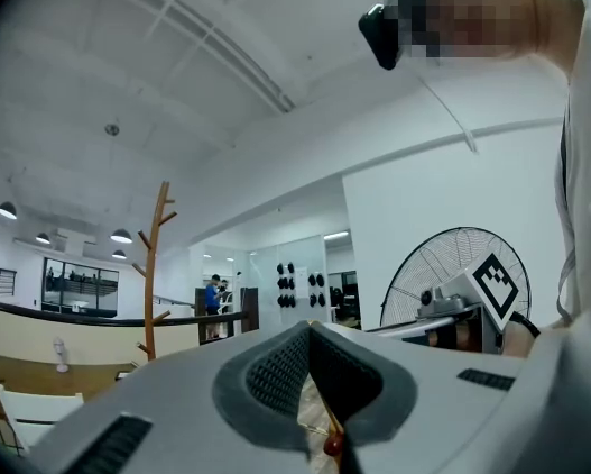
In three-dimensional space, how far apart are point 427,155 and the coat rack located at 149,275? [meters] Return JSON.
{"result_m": 1.80}
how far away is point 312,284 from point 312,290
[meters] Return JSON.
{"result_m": 0.12}
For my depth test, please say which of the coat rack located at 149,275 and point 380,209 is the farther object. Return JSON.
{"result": "point 380,209"}
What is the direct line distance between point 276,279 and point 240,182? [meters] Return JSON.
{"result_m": 2.70}
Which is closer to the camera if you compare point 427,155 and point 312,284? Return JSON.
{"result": "point 427,155"}
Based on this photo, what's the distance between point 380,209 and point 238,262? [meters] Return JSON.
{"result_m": 4.34}
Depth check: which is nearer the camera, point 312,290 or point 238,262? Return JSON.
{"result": "point 312,290"}
